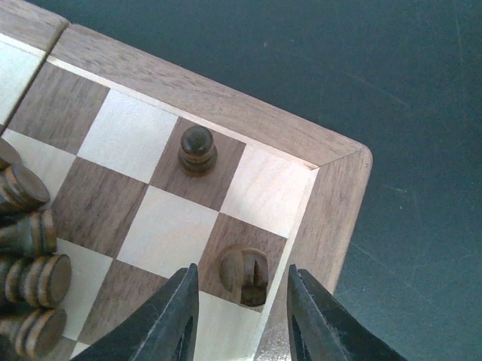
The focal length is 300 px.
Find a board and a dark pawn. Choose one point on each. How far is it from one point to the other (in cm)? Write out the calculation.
Board: pixel (104, 113), depth ≈ 11.8 cm
Dark pawn: pixel (39, 282), depth ≈ 9.2 cm
Difference across the image ≈ 6.0 cm
Depth difference = 11.8 − 9.2 = 2.6 cm
Total distance = √(difference across the image² + depth difference²) = √(6.0² + 2.6²) = 6.5 cm
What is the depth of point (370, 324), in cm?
14.2
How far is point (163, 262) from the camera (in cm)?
11.2
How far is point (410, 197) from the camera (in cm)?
15.6
